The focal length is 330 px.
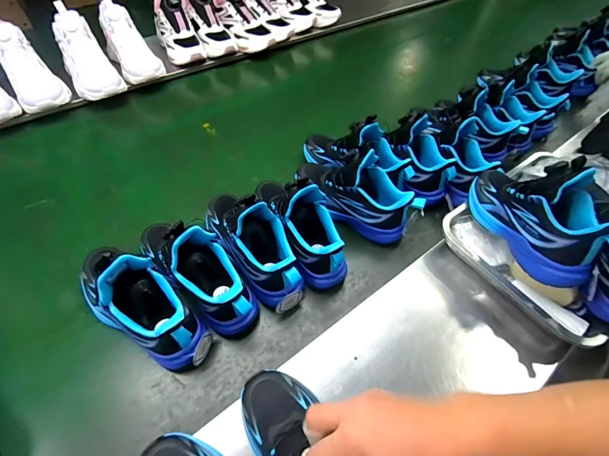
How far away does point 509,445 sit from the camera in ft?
0.759

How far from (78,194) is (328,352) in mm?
557

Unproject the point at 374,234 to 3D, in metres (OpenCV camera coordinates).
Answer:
(0.126, 0.011, 0.584)

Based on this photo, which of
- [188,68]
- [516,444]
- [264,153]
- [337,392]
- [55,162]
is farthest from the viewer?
[188,68]

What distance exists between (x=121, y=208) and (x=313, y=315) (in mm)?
418

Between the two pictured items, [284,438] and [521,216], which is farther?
[521,216]

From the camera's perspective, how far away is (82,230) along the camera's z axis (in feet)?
1.921

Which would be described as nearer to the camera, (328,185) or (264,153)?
(328,185)

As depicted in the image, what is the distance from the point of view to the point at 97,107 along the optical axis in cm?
84.5

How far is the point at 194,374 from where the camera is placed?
1.479 ft

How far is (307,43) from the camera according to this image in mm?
1202

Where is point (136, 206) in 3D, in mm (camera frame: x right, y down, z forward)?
(-323, -41, 631)

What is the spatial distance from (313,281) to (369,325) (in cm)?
10.7

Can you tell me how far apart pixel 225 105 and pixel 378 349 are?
81.2 centimetres

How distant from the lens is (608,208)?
0.464 m

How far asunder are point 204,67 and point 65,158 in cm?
46.0

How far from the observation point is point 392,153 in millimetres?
629

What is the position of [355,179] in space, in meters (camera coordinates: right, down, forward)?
(0.083, -0.079, 0.531)

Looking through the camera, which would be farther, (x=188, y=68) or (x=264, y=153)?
(x=188, y=68)

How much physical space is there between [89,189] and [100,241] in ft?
0.460

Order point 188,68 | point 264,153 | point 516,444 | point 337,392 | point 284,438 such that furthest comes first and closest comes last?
point 188,68 > point 264,153 > point 337,392 > point 284,438 > point 516,444

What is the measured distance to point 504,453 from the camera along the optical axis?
0.760 ft

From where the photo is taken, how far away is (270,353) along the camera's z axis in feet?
1.544
